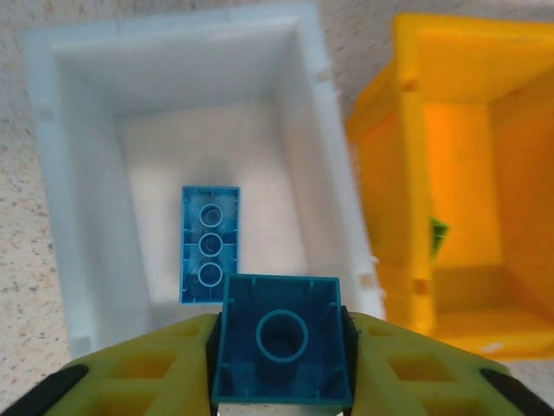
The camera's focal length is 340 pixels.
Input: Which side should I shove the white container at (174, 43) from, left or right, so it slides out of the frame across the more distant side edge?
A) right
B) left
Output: B
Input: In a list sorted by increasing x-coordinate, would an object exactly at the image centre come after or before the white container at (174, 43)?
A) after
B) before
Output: A
